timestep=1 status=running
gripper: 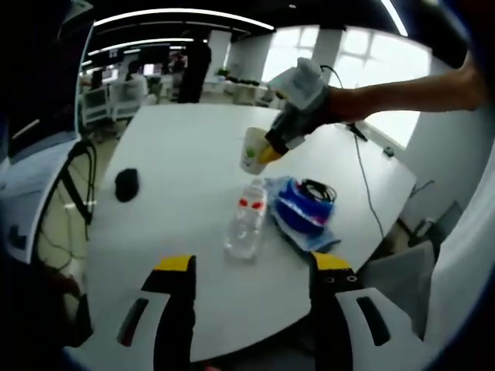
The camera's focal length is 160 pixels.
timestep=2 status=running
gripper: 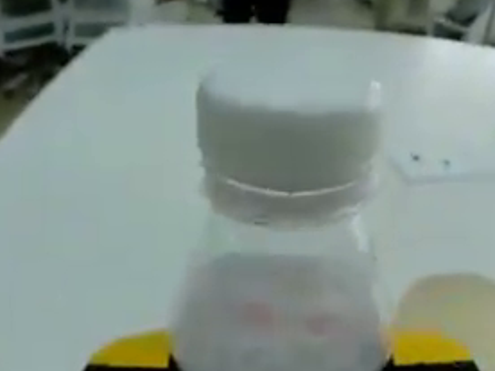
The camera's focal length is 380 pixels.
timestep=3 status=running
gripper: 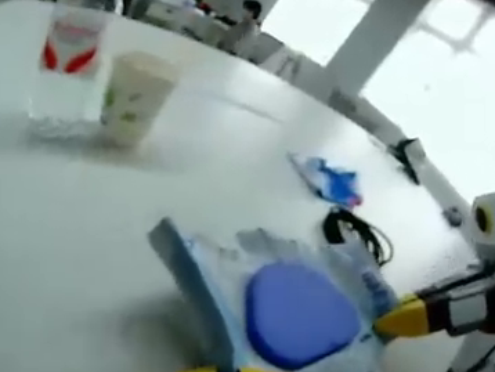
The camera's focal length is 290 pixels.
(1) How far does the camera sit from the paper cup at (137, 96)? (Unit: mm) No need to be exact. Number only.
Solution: 229
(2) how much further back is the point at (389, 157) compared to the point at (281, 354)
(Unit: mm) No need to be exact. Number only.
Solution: 1286
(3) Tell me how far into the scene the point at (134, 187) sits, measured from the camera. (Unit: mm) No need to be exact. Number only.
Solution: 231
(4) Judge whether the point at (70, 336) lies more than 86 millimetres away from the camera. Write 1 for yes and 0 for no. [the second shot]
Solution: 1
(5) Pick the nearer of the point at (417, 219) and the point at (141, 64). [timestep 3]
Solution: point at (141, 64)
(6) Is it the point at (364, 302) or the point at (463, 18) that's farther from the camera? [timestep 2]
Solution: point at (463, 18)
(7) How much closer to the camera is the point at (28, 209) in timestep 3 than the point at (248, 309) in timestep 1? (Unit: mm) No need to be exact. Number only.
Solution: 27
